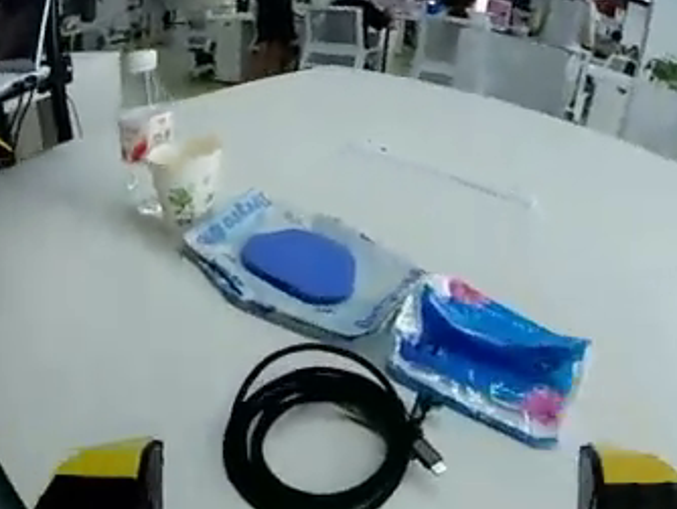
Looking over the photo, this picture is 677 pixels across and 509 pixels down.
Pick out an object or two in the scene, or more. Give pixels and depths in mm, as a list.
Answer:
- white table [671,317]: 336 mm

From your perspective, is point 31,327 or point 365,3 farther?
point 365,3

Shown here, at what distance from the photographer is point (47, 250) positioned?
1.269 ft

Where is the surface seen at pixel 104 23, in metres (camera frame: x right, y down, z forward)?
(-3.075, -2.985, 4.346)

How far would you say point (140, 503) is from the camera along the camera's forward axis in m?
0.076

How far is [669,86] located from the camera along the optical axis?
95.80 inches

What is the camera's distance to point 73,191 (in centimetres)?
50.1

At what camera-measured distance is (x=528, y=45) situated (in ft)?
4.736

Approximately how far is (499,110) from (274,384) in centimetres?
89.7

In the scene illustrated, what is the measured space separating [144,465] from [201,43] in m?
5.082

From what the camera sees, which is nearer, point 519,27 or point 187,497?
point 187,497

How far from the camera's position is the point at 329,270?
360 millimetres

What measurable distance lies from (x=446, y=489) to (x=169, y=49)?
220.51 inches

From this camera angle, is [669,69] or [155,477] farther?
[669,69]

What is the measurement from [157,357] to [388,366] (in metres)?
0.166

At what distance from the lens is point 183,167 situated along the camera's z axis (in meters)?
0.369

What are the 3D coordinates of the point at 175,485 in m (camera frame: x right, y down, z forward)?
(-0.095, 0.130, 0.205)

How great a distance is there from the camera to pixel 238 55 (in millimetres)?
3947
